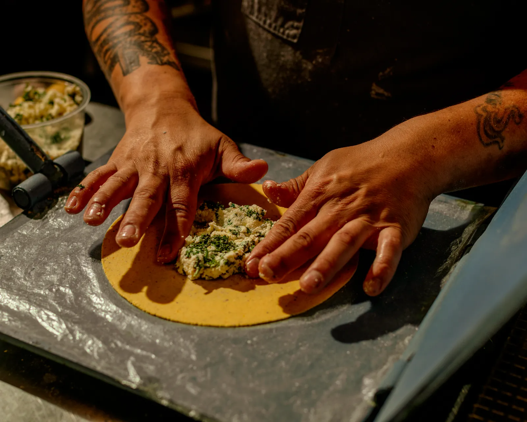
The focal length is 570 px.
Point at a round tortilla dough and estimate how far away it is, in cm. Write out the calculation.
Position in the image: (203, 293)
Opposite edges: (104, 265), (335, 290)
Apparent size = √((335 - 104)² + (290 - 265)²) = 232 px
Actual size ≈ 21.5 cm
Depth = focal length · actual size / apparent size = 570 · 21.5 / 232 = 52.8 cm
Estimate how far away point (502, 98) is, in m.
0.575
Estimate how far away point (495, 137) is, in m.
0.566
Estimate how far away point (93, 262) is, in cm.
55.8
